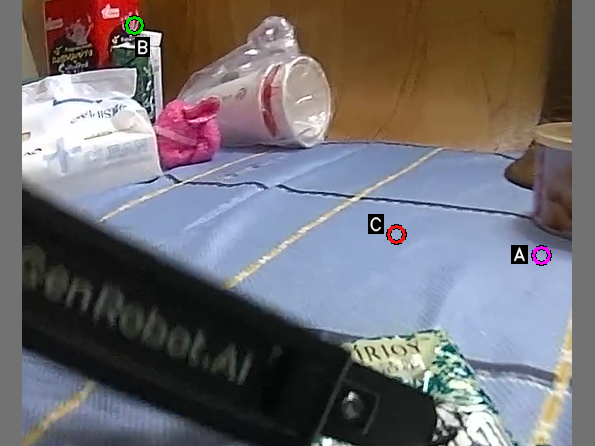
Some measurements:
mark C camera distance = 33 cm
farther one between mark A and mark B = Mark B
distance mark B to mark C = 50 cm
